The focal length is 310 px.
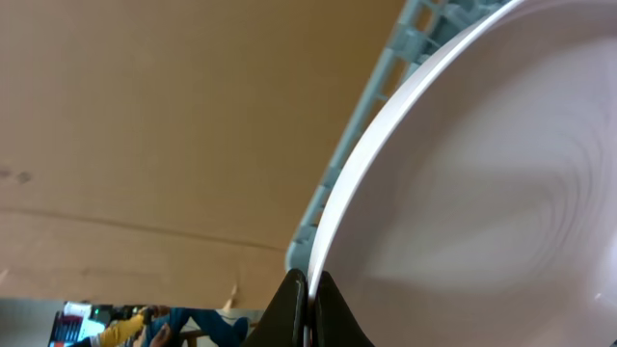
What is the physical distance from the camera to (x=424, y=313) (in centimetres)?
13.6

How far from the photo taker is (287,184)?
52.8 cm

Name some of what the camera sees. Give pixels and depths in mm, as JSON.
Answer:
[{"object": "white plate", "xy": [501, 173], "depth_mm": 129}]

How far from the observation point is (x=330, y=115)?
0.500m

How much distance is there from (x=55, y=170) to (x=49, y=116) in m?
0.070

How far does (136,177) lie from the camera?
436mm

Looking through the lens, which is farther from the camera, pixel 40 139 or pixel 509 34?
pixel 40 139

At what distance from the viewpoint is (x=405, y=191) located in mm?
116

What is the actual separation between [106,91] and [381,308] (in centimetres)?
40.9

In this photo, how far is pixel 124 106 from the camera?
0.395 meters

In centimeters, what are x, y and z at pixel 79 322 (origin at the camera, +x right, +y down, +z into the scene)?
(-163.8, 105.6, 220.9)

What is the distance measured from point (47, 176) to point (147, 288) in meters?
0.229

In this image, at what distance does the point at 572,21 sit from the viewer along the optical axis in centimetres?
10.7

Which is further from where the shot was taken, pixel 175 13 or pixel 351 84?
pixel 351 84

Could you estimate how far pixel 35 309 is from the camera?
2218 millimetres

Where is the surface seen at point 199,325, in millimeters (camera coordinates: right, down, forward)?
(-617, 845, 1740)

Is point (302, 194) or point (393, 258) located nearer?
point (393, 258)

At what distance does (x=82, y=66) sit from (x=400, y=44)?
0.378 m
